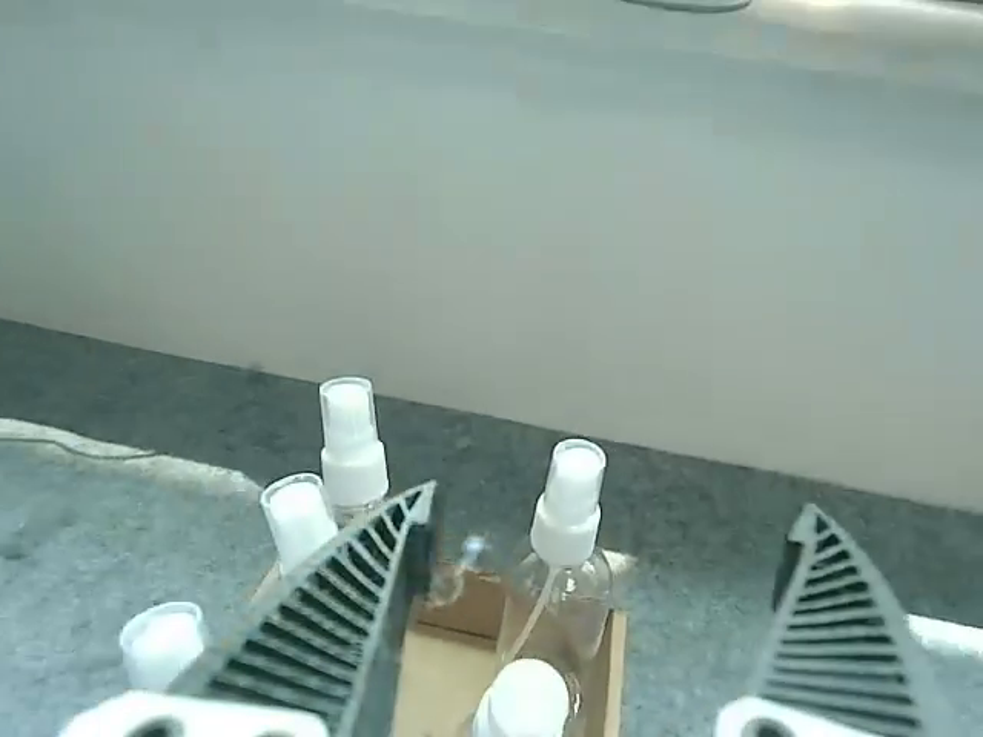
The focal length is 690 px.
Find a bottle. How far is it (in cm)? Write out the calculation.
Pixel: (561, 582)
Endpoints: (506, 569), (612, 595)
Size in the image = sqrt((612 - 506)^2 + (595 - 569)^2) = 109 px
Actual size ≈ 4.1 cm
Distance from the camera = focal length * actual size / size in the image = 690 * 4.1 / 109 = 26.0 cm
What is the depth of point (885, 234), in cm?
34.6
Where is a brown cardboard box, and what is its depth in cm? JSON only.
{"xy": [449, 648], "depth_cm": 32.0}
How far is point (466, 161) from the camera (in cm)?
37.3
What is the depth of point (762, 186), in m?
0.35
